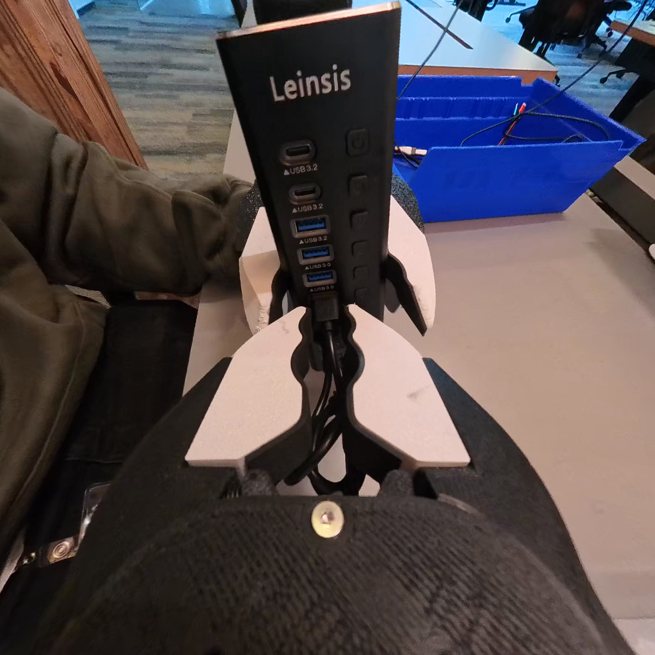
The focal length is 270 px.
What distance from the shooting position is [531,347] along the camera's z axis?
0.281 metres

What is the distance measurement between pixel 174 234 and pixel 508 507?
29.7 cm

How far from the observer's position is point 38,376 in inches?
7.80

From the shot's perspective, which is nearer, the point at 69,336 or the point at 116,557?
the point at 116,557

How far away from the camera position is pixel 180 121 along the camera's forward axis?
6.652 feet

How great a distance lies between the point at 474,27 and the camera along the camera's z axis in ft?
2.829

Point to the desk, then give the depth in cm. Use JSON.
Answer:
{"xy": [531, 319], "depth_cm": 30.1}

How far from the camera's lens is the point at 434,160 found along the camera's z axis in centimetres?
29.4

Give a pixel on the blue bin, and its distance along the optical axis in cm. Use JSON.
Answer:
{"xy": [496, 177], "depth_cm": 32.9}

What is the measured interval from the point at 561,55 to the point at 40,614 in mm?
5934

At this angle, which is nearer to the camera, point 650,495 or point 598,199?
point 650,495

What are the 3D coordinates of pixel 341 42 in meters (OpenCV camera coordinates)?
(0.004, -0.075, 0.073)

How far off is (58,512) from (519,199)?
1.893 ft

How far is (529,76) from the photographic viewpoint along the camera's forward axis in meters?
0.653

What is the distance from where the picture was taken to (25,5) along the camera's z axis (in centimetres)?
46.3

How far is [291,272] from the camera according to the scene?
0.424ft

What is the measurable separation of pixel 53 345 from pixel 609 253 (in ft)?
2.033

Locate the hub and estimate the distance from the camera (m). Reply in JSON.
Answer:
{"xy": [319, 170], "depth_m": 0.096}

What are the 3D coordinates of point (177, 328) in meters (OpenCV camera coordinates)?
(-0.166, 0.001, 0.306)

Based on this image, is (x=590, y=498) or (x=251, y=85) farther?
(x=590, y=498)
